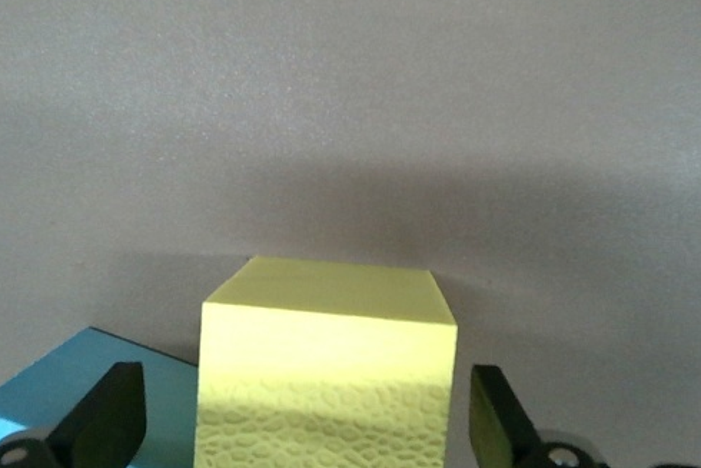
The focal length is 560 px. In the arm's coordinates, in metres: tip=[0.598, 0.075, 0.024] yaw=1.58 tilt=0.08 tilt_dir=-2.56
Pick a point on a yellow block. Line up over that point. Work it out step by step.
Yellow block: at (326, 369)
Where the gripper would land: (307, 400)
Gap right in the image ~ 0.009 m
Gap up in the image ~ 0.022 m
Image right, in the arm's axes = (cos(yaw), sin(yaw)) = (cos(1.58), sin(1.58)) = (-0.009, 1.000)
Image up, in the arm's axes = (-sin(yaw), cos(yaw)) = (-1.000, -0.009)
Move = gap right * image right + gap up * image up = 0.009 * (-0.009, 1.000) + 0.022 * (-1.000, -0.009) = (-0.022, 0.009) m
Target = tip + move = (0.598, 0.075) + (-0.022, 0.009) = (0.576, 0.084) m
Distance to move = sqrt((-0.022)**2 + 0.009**2) = 0.024 m
Lined up already (within 0.02 m)? 0.024 >= 0.02, so no
